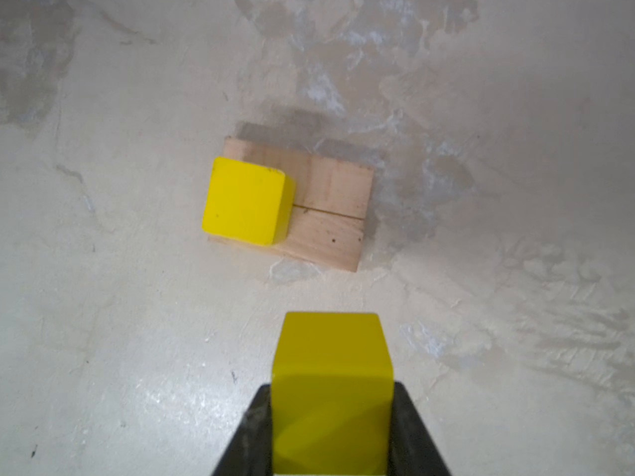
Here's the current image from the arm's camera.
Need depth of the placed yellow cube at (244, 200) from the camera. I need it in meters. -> Around 0.136 meters.
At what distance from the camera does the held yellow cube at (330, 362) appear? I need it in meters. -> Estimated at 0.087 meters.
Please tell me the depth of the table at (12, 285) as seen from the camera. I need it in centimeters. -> Somewhere near 19.4 centimeters.
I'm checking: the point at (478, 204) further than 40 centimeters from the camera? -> No
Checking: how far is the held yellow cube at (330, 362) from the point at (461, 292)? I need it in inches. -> I'd say 4.5 inches.
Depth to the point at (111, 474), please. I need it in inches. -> Roughly 7.7 inches.
